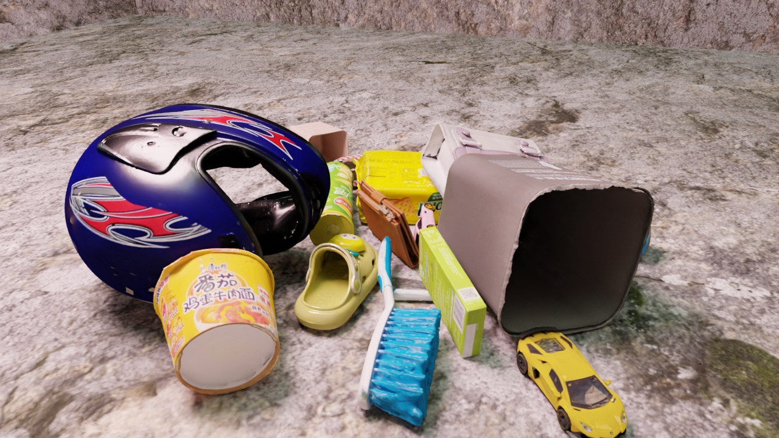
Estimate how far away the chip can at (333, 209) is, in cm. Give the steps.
Edge pixels: (338, 161), (317, 245)
Real span across the view ~ 14.8 cm
Span in pixels = sqrt((338 - 317)**2 + (245 - 161)**2) = 87 px
Focal length ~ 560 px
Distance = focal length * real span / span in pixels = 560 * 14.8 / 87 = 95.3 cm
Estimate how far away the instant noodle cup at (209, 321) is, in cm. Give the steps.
Edge pixels: (216, 248), (216, 394)
Real span across the view ~ 16.2 cm
Span in pixels = 394 - 248 = 146 px
Distance = focal length * real span / span in pixels = 560 * 16.2 / 146 = 62.1 cm
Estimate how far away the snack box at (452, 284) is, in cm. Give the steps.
Edge pixels: (419, 233), (480, 347)
Real span across the view ~ 16.3 cm
Span in pixels = sqrt((480 - 419)**2 + (347 - 233)**2) = 129 px
Distance = focal length * real span / span in pixels = 560 * 16.3 / 129 = 70.8 cm
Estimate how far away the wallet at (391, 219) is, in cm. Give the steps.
Edge pixels: (358, 180), (417, 267)
Real span across the view ~ 16.1 cm
Span in pixels = sqrt((417 - 358)**2 + (267 - 180)**2) = 105 px
Distance = focal length * real span / span in pixels = 560 * 16.1 / 105 = 85.9 cm
